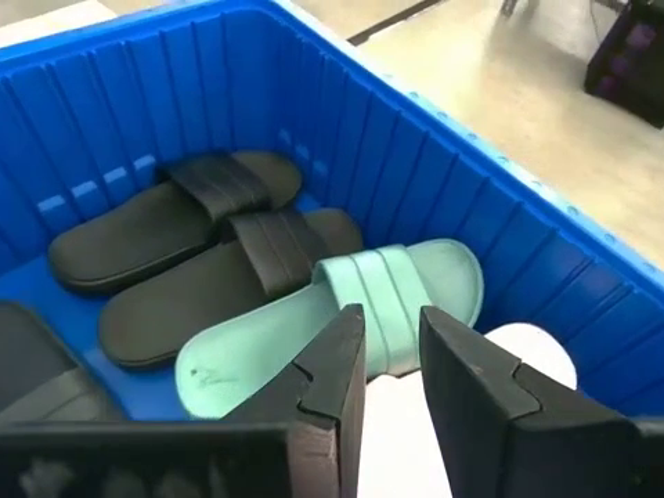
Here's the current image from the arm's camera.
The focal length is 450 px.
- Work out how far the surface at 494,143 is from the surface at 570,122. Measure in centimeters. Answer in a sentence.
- The segment joining the surface at 494,143 and the surface at 570,122 has a length of 56.3 cm.
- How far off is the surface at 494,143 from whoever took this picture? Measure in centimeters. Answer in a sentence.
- Looking through the camera, the surface at 494,143 is about 226.0 cm away.
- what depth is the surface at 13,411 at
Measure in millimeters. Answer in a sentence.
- The estimated depth of the surface at 13,411 from the camera is 341 mm.
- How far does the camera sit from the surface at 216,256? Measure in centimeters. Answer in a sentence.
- From the viewpoint of this photo, the surface at 216,256 is 46.9 cm away.
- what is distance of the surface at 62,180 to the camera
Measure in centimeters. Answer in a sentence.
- The range from the camera to the surface at 62,180 is 44.7 cm.
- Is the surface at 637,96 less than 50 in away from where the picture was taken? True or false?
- false
